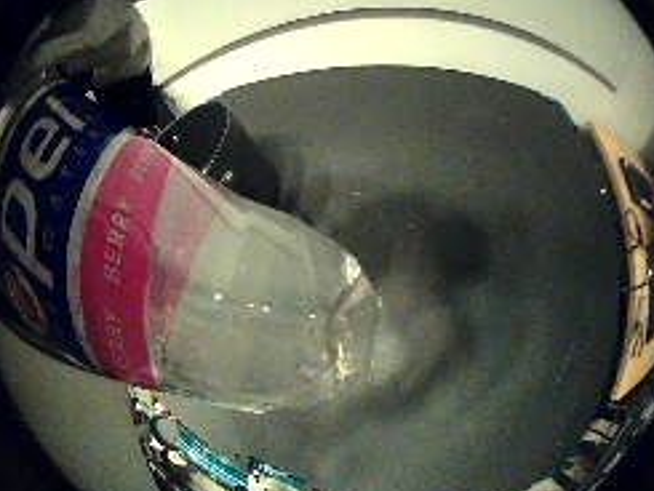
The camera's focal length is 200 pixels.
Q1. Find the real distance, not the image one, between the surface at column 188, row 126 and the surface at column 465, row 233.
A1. 0.471 m

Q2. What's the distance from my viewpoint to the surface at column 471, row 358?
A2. 0.189 m

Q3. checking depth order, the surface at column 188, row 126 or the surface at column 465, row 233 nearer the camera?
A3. the surface at column 465, row 233

